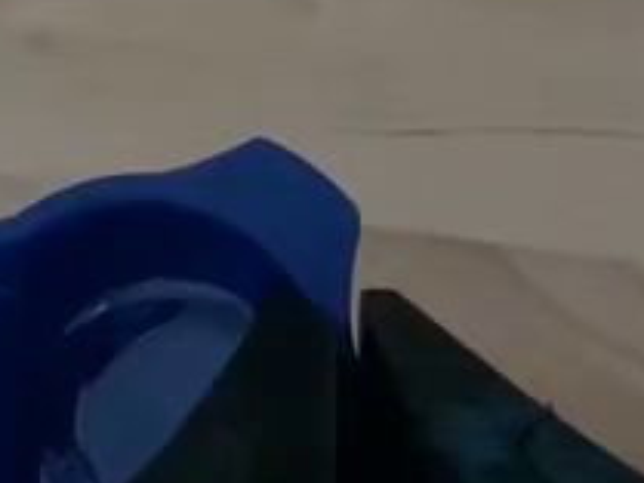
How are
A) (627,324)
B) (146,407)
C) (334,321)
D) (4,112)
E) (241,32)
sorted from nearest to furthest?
1. (334,321)
2. (146,407)
3. (627,324)
4. (241,32)
5. (4,112)

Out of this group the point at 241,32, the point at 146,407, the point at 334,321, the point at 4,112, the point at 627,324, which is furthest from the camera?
the point at 4,112

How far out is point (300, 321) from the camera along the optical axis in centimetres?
9.6

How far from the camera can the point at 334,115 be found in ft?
0.869

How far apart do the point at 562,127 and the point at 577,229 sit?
25mm

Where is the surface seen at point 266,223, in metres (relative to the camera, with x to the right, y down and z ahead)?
(-0.006, -0.002, 0.113)

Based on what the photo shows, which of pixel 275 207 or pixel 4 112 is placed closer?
pixel 275 207

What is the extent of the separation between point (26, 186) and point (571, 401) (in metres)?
0.168

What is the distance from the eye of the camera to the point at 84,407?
0.402ft

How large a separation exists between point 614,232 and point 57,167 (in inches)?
6.29

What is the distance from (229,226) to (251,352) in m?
0.028

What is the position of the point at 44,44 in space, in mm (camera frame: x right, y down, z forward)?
(-86, -61, 303)

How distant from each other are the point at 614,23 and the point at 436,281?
3.00 inches

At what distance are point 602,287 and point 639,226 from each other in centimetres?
1.6

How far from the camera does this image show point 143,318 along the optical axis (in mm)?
124

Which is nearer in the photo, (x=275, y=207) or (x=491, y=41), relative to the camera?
(x=275, y=207)

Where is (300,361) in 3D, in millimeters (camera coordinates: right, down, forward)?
(-2, 10, 86)

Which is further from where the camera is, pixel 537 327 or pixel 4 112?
pixel 4 112

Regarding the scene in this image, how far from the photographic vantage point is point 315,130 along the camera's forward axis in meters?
0.266

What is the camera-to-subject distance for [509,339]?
0.240 meters

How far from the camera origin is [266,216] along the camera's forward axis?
114mm

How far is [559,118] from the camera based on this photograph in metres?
0.243

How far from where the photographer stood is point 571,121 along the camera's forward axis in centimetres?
24.2
